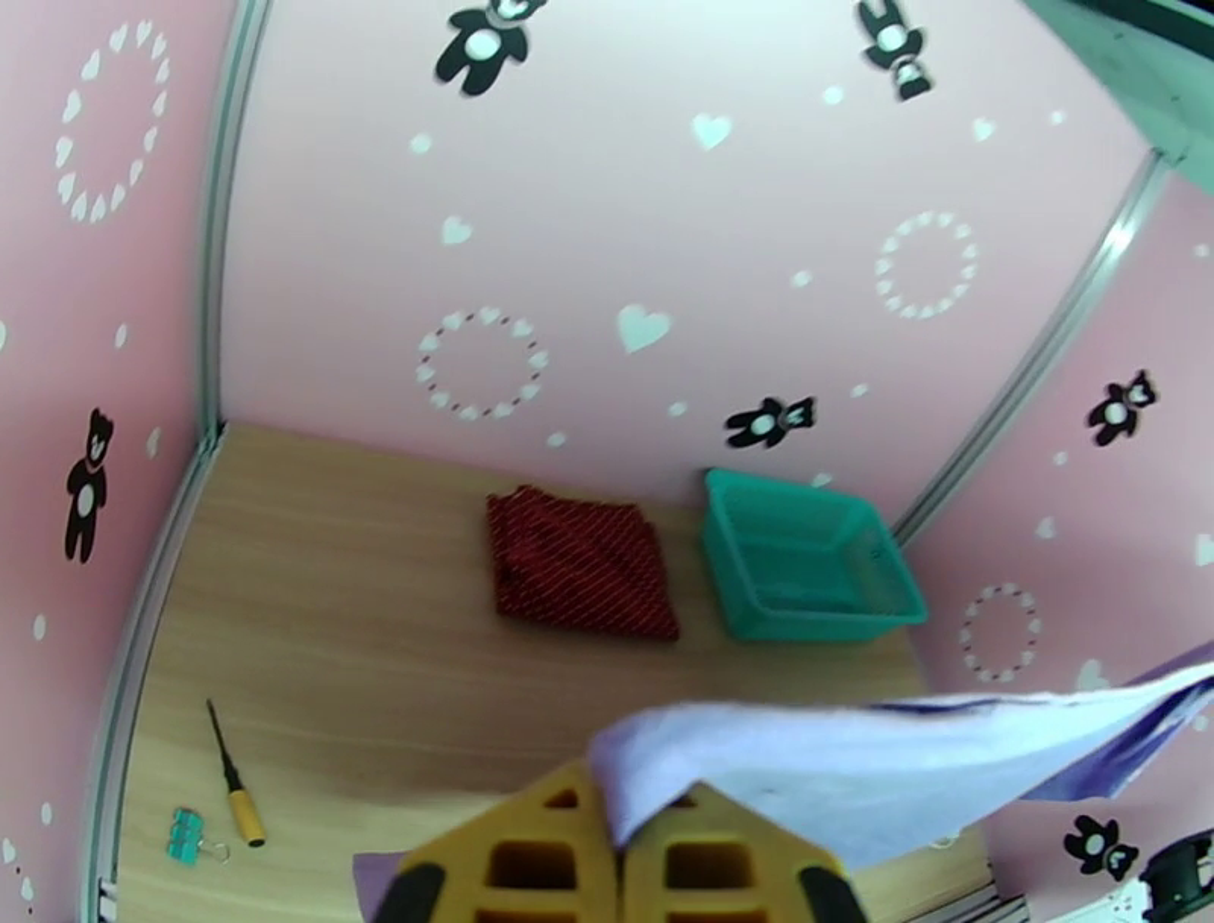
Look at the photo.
(1) Tell me how wide the red cloth near (578, 565) is. Measure in centimetres.
Solution: ~22.9 centimetres
(2) I'd like to know which is nearer the camera: the red cloth near (578, 565) or the teal binder clip near (187, 844).
Solution: The teal binder clip
(3) Camera distance of the yellow-handled screwdriver near (251, 828) (centimetres)?
Solution: ~41.9 centimetres
